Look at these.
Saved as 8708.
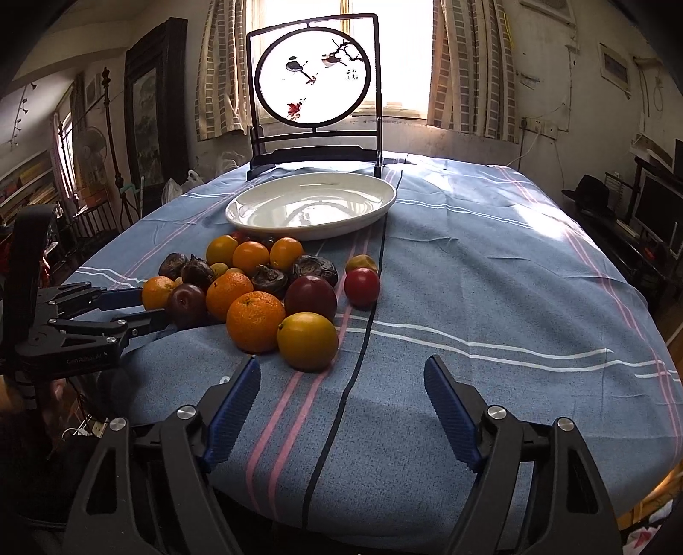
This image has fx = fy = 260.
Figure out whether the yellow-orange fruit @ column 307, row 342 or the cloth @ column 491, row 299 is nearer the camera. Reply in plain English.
That's the yellow-orange fruit.
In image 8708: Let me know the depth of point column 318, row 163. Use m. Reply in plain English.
Approximately 0.706 m.
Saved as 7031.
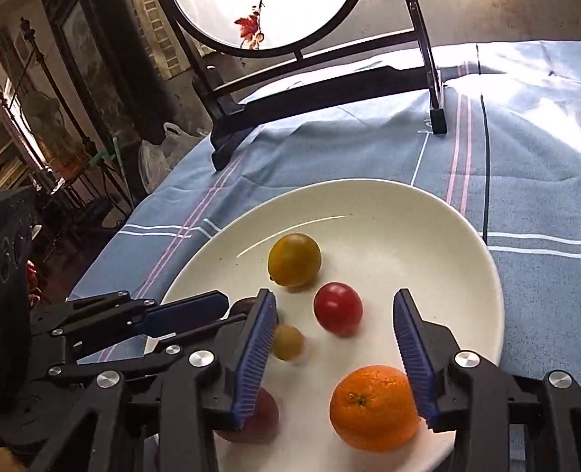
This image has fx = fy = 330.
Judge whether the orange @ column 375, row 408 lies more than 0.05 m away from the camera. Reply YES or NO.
YES
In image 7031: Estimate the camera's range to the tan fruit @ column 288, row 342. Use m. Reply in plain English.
I'd estimate 0.199 m.
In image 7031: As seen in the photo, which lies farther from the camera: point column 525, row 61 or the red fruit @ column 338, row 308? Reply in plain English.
Point column 525, row 61, it's more distant.
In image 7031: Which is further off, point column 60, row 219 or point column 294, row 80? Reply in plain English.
It would be point column 60, row 219.
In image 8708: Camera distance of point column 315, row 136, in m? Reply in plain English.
0.606 m, roughly.
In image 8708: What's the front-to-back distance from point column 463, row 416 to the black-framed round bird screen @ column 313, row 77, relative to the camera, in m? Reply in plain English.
My estimate is 0.435 m.
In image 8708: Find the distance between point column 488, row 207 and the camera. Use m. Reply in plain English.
Point column 488, row 207 sits about 0.414 m away.
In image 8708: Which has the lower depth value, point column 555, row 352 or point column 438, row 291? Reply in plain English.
That would be point column 555, row 352.
